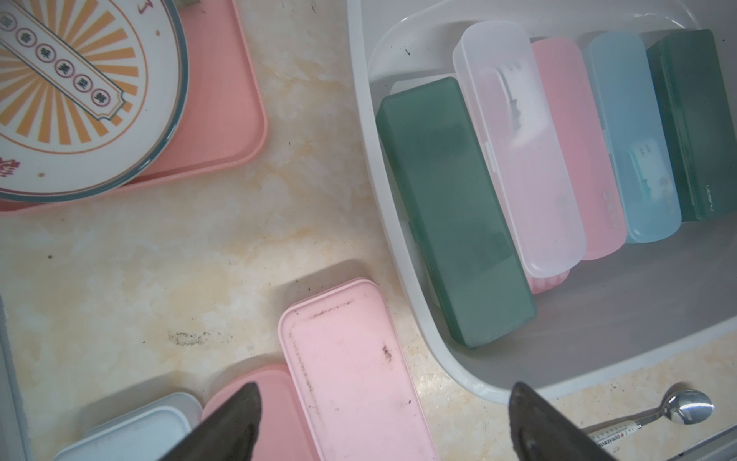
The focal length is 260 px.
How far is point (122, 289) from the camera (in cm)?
21.0
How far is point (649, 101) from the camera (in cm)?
26.0
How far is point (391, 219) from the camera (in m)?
0.158
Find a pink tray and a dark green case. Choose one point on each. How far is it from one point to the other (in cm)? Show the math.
Pink tray: pixel (218, 138), depth ≈ 22.5 cm
Dark green case: pixel (423, 120), depth ≈ 20.1 cm
Offset across the image ≈ 17.5 cm
Depth offset = 22.5 − 20.1 = 2.4 cm
Straight-line distance = √(offset across the image² + depth offset²) = √(17.5² + 2.4²) = 17.7 cm
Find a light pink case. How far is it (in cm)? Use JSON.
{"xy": [559, 56], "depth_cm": 25.0}
